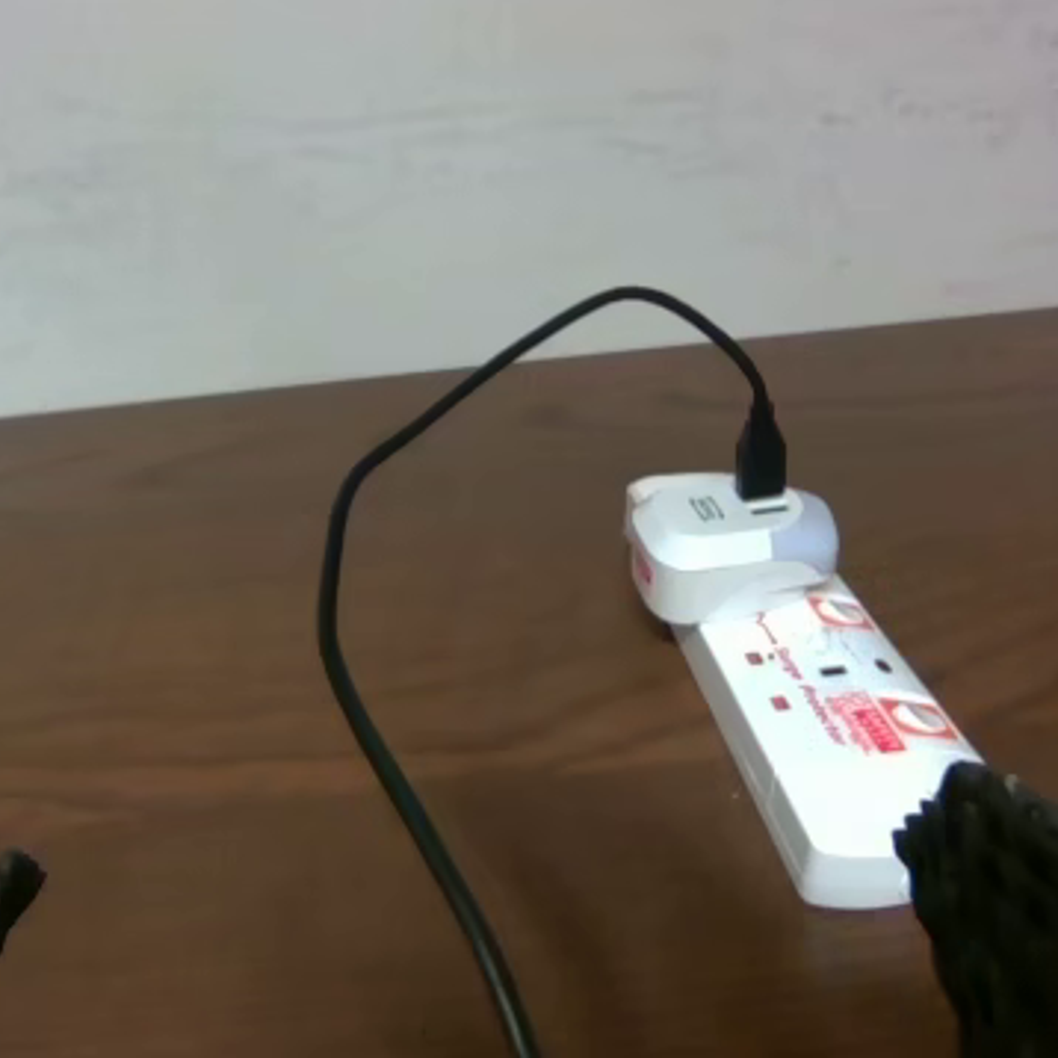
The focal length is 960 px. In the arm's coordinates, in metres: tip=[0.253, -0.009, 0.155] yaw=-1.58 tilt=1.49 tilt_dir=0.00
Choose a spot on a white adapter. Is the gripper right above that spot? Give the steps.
White adapter: pixel (843, 737)
Going straight down, the gripper lands: below the image
Offset right in the image: about 0.116 m
Offset up in the image: about 0.157 m
Image right, in the arm's axes = (cos(yaw), sin(yaw)) = (cos(-1.58), sin(-1.58)) = (-0.009, -1.000)
Image up, in the arm's axes = (-sin(yaw), cos(yaw)) = (1.000, -0.009)
Move = offset right * image right + offset up * image up = 0.116 * (-0.009, -1.000) + 0.157 * (1.000, -0.009) = (0.156, -0.117) m
Target = tip + move = (0.253, -0.009) + (0.156, -0.117) = (0.409, -0.126) m
Distance to move = sqrt(0.156^2 + (-0.117)^2) = 0.195 m
Lined up (within 0.02 m)? 0.195 >= 0.02, so no
